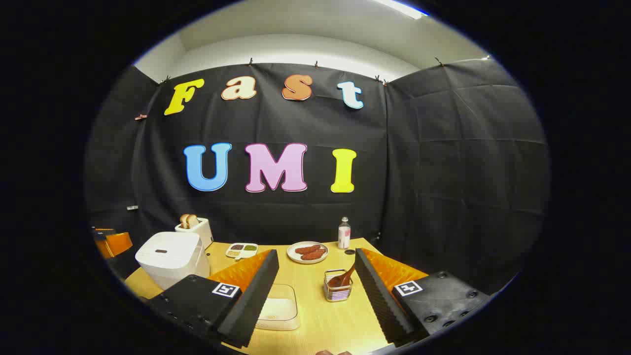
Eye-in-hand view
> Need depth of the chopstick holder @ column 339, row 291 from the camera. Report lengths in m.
0.35 metres
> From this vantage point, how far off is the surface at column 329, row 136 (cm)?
98 centimetres
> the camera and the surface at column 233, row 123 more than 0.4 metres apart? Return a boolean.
true
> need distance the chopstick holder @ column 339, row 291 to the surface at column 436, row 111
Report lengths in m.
1.17 metres
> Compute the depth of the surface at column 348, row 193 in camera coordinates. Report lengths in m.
1.03 metres
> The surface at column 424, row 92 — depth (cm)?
74 centimetres
